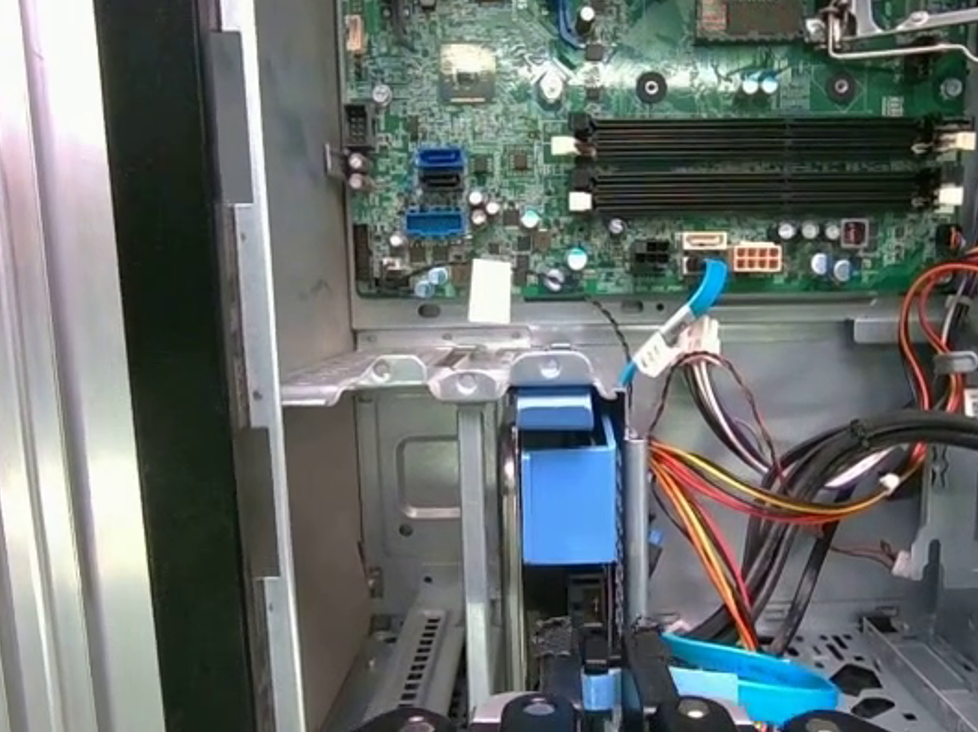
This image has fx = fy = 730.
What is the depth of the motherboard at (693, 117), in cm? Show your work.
Real size ≈ 23.8 cm
Opposite edges: (346, 117), (960, 117)
Size in pixels = 960 - 346 = 614 px
Depth = focal length * real size / size in pixels = 730 * 23.8 / 614 = 28.3 cm
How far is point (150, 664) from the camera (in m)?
0.334
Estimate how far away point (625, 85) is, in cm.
28.9
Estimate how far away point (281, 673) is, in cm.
15.7
